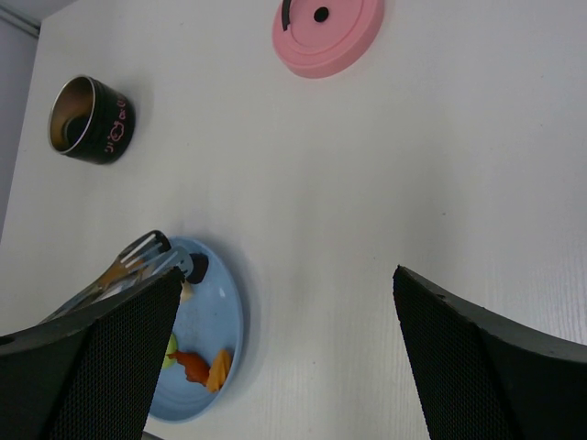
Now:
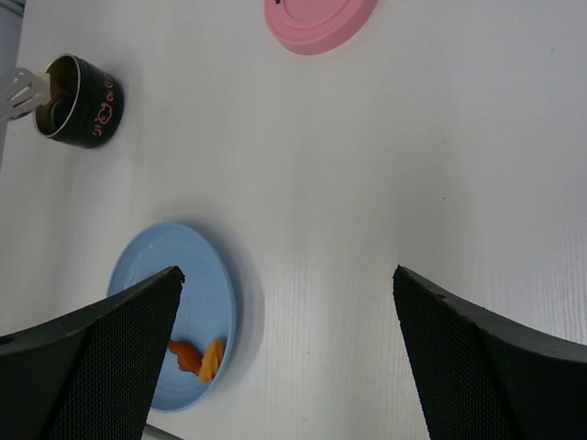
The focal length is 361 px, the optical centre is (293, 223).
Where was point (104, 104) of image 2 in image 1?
[116, 123]
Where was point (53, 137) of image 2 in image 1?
[67, 153]
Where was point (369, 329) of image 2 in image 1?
[372, 340]
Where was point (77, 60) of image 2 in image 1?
[92, 82]
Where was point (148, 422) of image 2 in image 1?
[154, 433]
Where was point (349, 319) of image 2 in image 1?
[353, 330]
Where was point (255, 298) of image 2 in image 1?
[262, 310]
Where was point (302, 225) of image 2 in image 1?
[307, 240]
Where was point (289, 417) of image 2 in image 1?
[294, 427]
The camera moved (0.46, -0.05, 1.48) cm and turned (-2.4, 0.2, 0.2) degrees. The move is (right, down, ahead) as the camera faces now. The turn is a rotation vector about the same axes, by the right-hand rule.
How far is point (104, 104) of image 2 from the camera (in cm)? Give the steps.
Match in image 1: (116, 123)
Lens distortion: small
With the camera's turn undone = (116, 123) rotated by (2.4, -0.2, -0.2) degrees = (112, 107)
Disparity in x = 112 - 104 = 8 px, too small to triangulate
Estimated depth ~ 48.7 cm
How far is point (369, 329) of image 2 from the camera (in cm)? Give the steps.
Match in image 1: (372, 340)
Lens distortion: small
With the camera's turn undone = (372, 340) rotated by (2.4, -0.2, -0.2) degrees = (370, 323)
Disparity in y = 323 - 329 = -6 px, too small to triangulate
Estimated depth ~ 29.8 cm
